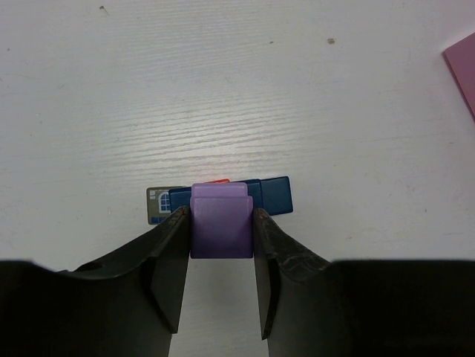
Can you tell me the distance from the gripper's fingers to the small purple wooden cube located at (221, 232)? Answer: 0.011m
